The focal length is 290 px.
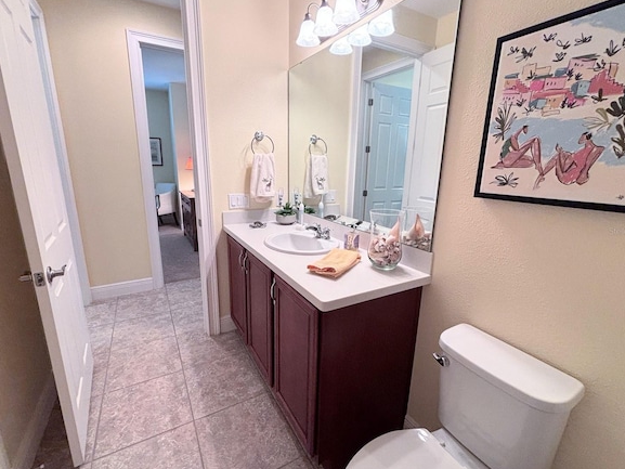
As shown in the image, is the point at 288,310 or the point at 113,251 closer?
the point at 288,310

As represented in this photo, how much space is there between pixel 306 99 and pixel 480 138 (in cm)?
130

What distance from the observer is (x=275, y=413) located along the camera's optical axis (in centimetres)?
151

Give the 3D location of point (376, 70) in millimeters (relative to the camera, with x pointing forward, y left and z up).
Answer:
(1470, -319, 827)

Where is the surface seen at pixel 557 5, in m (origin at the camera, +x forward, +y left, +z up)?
(0.79, -0.65, 0.61)

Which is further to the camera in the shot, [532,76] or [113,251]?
[113,251]

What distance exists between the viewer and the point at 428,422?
1.33m

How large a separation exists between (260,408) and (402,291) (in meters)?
1.00

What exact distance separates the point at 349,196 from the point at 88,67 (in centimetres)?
234

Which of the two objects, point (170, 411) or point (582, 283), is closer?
point (582, 283)

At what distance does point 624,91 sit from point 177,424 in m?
2.03

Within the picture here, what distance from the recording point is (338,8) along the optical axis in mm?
1381

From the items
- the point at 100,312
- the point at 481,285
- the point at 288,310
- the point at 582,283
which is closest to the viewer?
the point at 582,283

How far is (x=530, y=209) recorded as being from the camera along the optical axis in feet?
2.95

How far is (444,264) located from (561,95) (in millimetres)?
634

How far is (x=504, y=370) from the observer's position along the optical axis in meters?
0.86

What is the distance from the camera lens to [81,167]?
2.36 metres

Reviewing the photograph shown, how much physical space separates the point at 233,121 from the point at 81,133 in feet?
4.73

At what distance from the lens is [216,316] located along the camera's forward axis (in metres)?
2.14

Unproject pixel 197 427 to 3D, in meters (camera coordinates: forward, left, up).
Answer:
(1.42, 0.57, -0.95)

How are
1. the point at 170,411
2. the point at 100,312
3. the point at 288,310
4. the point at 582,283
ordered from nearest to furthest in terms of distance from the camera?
the point at 582,283 → the point at 288,310 → the point at 170,411 → the point at 100,312

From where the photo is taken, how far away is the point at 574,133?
781mm

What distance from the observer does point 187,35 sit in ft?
5.46
